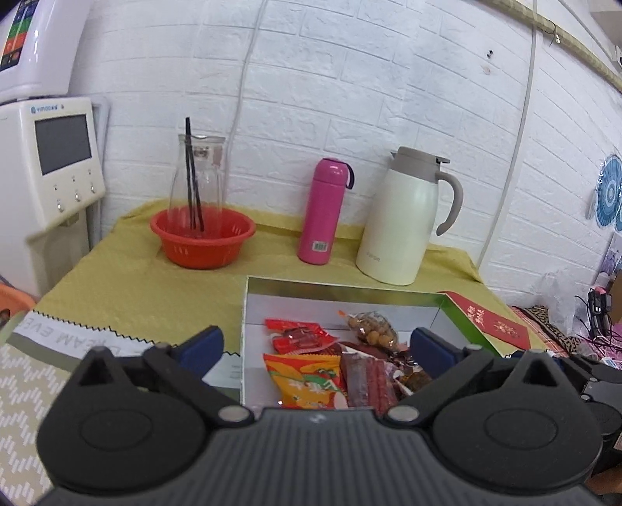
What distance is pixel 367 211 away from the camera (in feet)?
2.037

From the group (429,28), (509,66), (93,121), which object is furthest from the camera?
(509,66)

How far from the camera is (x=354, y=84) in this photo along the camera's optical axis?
1.641ft

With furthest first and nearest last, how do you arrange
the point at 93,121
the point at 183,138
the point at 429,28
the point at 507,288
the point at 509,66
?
the point at 507,288, the point at 509,66, the point at 429,28, the point at 93,121, the point at 183,138

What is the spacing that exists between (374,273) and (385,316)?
0.185 metres

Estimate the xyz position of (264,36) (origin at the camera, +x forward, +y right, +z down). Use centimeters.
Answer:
(43.3, -10.9, -43.1)

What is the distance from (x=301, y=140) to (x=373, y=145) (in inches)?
5.85

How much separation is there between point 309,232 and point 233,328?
26.3cm

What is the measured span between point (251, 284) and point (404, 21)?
23.83 inches

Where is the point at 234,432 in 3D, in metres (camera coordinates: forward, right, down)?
(0.052, -0.018, 0.037)

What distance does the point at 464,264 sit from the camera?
2.194 feet

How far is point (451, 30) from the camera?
17.89 inches

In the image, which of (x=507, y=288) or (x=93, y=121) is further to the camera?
(x=507, y=288)

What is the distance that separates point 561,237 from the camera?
0.747 meters

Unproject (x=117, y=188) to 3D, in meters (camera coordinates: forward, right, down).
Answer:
(0.510, -0.446, -0.154)

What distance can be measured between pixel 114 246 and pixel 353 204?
19.26 inches

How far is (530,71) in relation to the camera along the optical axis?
1.628ft

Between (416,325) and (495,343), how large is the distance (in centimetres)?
17.2

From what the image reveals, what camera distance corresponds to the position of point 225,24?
40.6 cm

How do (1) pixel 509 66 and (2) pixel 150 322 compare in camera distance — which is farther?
(1) pixel 509 66

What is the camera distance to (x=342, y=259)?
61.4 cm

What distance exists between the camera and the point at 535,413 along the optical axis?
47 millimetres

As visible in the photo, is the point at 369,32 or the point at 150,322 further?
the point at 369,32
